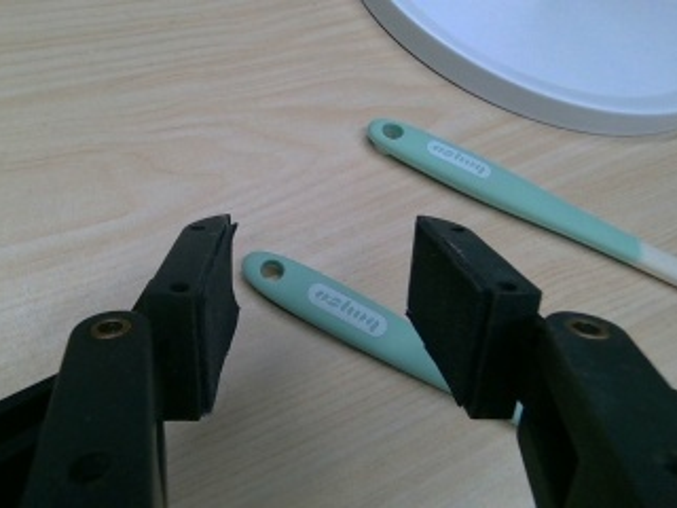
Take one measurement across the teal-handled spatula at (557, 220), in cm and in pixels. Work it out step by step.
True size: about 1.3 cm
Edges: (552, 232), (567, 201)
Size in the image = sqrt((567 - 552)^2 + (232 - 201)^2) = 34 px
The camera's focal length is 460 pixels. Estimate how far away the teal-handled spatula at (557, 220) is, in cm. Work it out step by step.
Distance from the camera = focal length * true size / size in the image = 460 * 1.3 / 34 = 17.6 cm
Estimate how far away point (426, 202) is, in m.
0.166
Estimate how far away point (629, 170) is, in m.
0.191
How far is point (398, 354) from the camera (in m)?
0.130
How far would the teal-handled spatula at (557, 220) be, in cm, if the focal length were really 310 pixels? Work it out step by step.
Distance from the camera = focal length * true size / size in the image = 310 * 1.3 / 34 = 11.9 cm
